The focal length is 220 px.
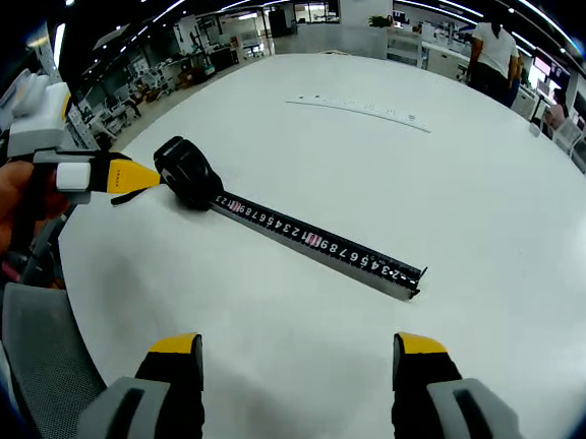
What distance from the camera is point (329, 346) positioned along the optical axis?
0.148 meters

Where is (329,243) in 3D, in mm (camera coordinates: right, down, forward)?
(32, 21, 191)

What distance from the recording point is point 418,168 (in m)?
0.251

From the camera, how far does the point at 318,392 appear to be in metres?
0.126

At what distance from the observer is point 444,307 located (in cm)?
14.7

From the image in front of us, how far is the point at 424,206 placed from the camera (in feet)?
0.699

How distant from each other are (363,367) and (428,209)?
17.9 centimetres

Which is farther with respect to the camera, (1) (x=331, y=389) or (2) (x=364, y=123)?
(2) (x=364, y=123)

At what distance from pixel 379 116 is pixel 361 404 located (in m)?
0.416

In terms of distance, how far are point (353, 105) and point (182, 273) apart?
1.340 feet

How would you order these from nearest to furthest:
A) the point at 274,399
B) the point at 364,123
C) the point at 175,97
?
1. the point at 274,399
2. the point at 364,123
3. the point at 175,97

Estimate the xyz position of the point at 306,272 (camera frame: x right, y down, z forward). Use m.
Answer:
(0.012, 0.048, 0.189)

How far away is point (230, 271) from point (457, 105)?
0.636 metres

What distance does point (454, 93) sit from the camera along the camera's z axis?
0.439m

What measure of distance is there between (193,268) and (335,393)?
0.181 meters

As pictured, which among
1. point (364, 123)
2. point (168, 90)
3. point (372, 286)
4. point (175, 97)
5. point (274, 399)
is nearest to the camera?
point (274, 399)

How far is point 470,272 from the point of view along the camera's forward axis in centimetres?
15.9

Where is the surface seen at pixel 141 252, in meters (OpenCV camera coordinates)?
(-0.200, 0.039, 0.232)

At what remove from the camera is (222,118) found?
41.4 centimetres

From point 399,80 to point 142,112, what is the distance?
4914mm

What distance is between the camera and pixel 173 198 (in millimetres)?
281

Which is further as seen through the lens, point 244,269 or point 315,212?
point 315,212

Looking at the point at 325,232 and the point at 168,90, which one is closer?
the point at 325,232
